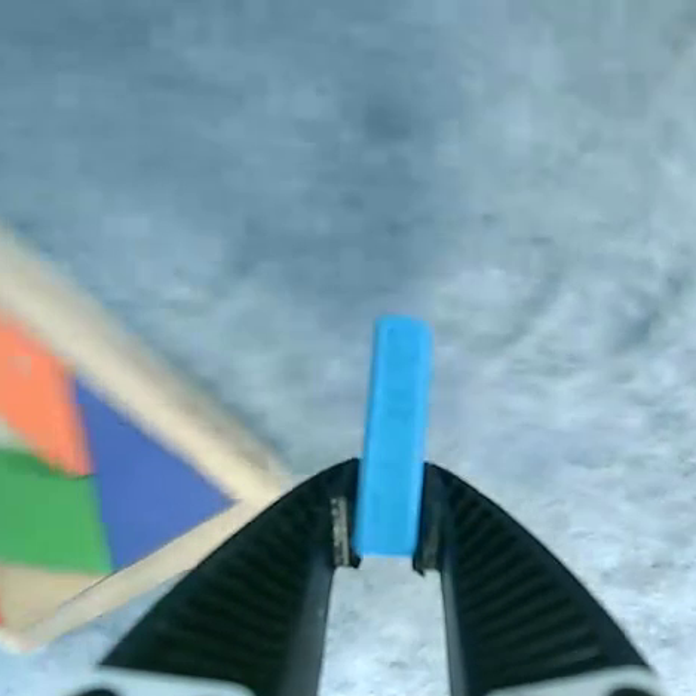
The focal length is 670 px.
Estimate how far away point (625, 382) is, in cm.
14.3
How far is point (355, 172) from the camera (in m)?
0.12
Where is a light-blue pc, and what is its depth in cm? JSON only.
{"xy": [395, 380], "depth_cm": 10.5}
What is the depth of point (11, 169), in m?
0.13
